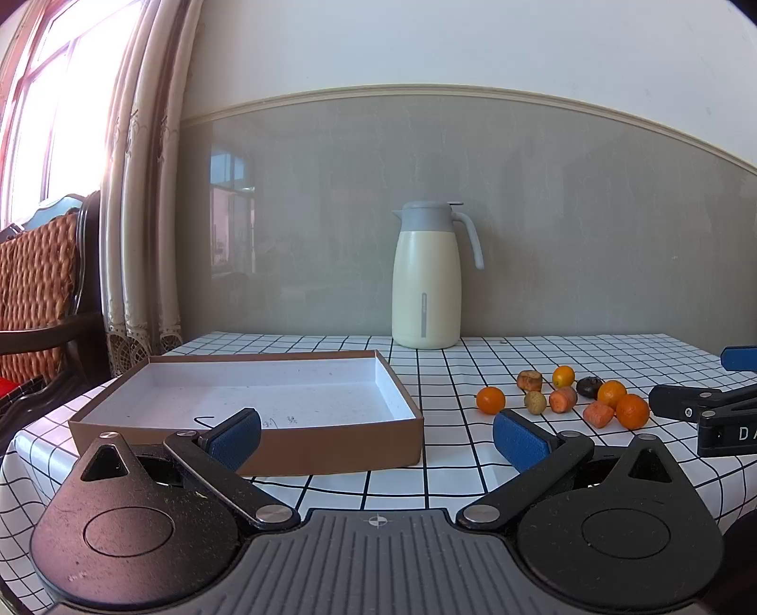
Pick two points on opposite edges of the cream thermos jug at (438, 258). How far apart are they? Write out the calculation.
Physical span ≈ 27.3 cm
Endpoints: (437, 349), (439, 202)
Span in pixels = √((439 − 437)² + (349 − 202)²) = 147 px
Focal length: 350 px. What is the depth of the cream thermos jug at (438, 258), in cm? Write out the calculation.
Depth = focal length × physical span / span in pixels = 350 × 27.3 / 147 = 65.0 cm
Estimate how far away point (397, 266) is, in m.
0.667
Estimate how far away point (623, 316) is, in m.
0.728
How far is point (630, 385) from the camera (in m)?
0.435
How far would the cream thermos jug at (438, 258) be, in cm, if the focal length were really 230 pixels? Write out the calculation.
Depth = focal length × physical span / span in pixels = 230 × 27.3 / 147 = 42.7 cm
